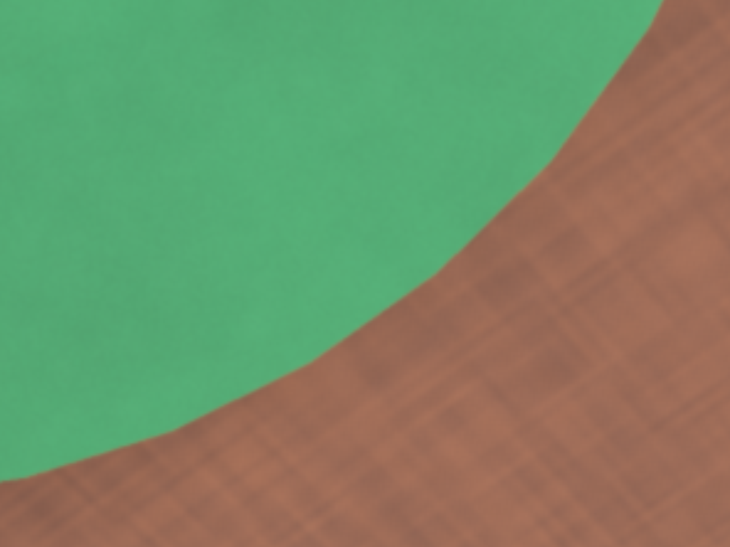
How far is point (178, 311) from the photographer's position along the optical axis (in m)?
0.243

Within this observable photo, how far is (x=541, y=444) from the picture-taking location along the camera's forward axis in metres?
0.279

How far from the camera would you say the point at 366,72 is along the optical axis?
231 mm

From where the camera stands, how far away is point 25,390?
246mm

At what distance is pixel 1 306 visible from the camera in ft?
0.793

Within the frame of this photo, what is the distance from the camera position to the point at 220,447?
0.273 metres

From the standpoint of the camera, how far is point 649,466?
283mm
